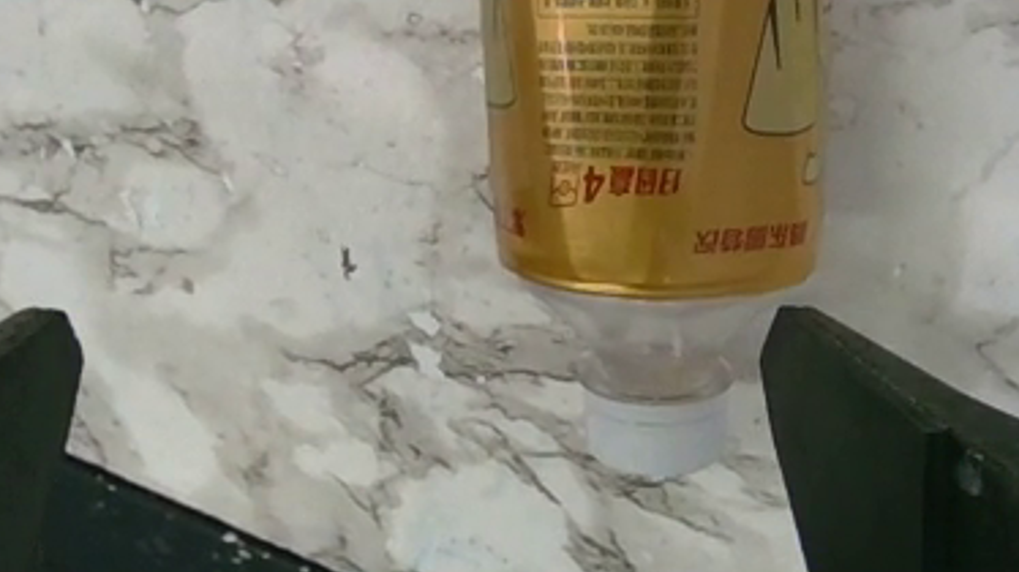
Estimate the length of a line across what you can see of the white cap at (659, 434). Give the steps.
True span ≈ 2.9 cm
Endpoints: (587, 436), (728, 433)
Span in the image = √((728 − 587)² + (436 − 433)²) = 141 px
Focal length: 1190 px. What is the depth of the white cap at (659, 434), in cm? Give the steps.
Distance from the camera = focal length × true span / span in the image = 1190 × 2.9 / 141 = 24.5 cm
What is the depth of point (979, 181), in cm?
24.7
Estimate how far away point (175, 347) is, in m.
0.343
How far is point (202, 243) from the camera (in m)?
0.331
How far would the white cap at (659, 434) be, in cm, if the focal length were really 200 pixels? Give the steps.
Distance from the camera = focal length × true span / span in the image = 200 × 2.9 / 141 = 4.1 cm
